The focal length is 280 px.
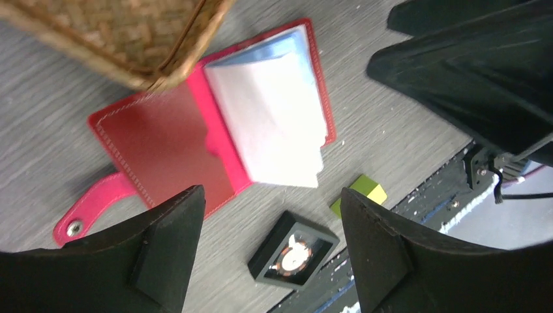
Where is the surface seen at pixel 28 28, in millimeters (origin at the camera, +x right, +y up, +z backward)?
(-86, 45, -97)

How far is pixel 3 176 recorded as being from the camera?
16.1 centimetres

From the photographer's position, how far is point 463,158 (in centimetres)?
36.5

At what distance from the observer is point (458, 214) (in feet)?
1.34

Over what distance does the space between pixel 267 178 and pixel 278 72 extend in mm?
81

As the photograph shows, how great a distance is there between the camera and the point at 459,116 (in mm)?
134

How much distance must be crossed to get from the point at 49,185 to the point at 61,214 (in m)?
0.02

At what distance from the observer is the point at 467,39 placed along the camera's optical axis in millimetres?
112

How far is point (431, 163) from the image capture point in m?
0.34

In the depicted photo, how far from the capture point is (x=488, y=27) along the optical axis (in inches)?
4.23

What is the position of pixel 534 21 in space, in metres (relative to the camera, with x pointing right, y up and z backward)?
(0.090, 0.048, -0.098)

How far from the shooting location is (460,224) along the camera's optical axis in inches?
16.84

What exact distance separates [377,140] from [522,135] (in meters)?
0.16

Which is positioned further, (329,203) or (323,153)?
(329,203)

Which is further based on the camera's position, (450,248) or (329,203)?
(329,203)

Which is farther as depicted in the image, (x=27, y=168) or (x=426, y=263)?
(x=27, y=168)

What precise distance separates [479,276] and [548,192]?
695mm

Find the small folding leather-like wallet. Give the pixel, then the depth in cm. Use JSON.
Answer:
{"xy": [163, 144], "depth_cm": 17.5}
